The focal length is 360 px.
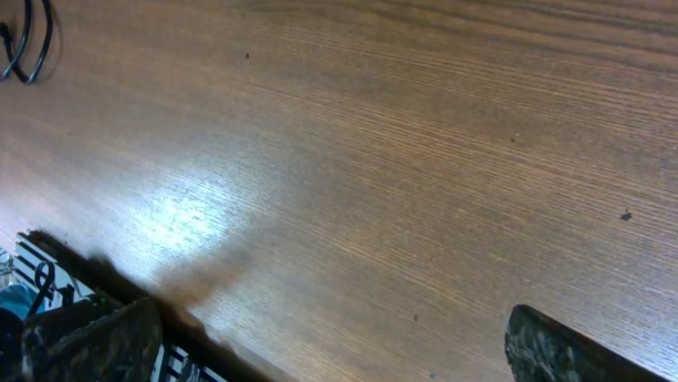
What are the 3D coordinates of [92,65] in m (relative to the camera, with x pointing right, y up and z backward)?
(-0.291, 0.147, -0.416)

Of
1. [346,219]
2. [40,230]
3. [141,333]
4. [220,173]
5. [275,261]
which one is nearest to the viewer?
[141,333]

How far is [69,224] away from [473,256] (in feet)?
1.59

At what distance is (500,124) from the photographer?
9.23 inches

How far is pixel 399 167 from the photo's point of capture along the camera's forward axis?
0.27 meters

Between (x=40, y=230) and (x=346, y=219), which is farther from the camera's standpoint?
(x=40, y=230)

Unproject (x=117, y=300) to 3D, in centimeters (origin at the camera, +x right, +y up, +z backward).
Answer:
(-23.3, -11.6, -37.5)

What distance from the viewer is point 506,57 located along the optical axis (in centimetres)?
23.1

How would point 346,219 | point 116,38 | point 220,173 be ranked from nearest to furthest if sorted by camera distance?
point 346,219 → point 220,173 → point 116,38

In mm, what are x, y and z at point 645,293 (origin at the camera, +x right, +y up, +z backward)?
(176, -59, -206)

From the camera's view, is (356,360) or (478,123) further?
(356,360)

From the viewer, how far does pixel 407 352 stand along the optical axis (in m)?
0.27

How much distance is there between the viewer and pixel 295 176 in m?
0.30

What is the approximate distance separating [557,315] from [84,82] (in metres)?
0.53

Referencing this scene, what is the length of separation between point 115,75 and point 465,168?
38.9 cm

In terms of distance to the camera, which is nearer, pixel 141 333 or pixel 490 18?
pixel 141 333

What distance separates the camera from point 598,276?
215 millimetres

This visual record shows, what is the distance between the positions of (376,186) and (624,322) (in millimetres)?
173

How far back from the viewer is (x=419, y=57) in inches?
10.02

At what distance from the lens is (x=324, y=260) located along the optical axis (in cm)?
29.6

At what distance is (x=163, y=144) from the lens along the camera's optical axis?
0.37m

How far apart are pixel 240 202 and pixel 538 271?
244 millimetres

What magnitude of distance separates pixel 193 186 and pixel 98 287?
165mm
